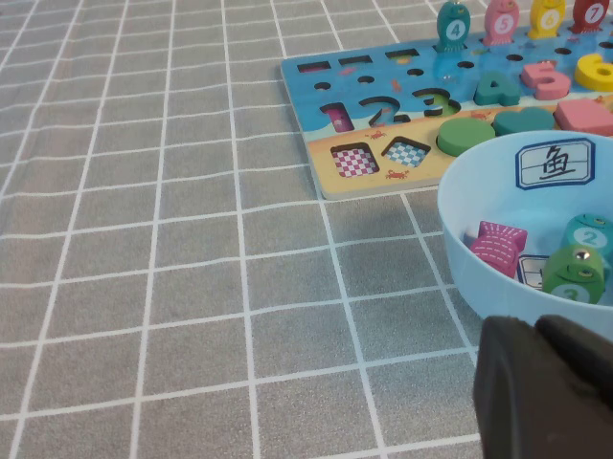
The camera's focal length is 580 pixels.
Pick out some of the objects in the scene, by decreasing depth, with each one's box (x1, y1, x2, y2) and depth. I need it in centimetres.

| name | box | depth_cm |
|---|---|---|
| teal fish toy | [435, 1, 470, 53] | 44.7 |
| yellow number block | [575, 54, 613, 92] | 40.7 |
| green number block | [474, 71, 521, 106] | 40.6 |
| pink number block | [520, 62, 571, 100] | 40.4 |
| wooden puzzle board | [282, 20, 613, 200] | 40.4 |
| pink number block | [554, 98, 613, 136] | 36.5 |
| green round block | [437, 118, 495, 157] | 35.6 |
| light blue bowl | [438, 131, 613, 338] | 30.4 |
| pink number block | [470, 222, 528, 278] | 27.8 |
| green number block | [542, 244, 604, 304] | 23.6 |

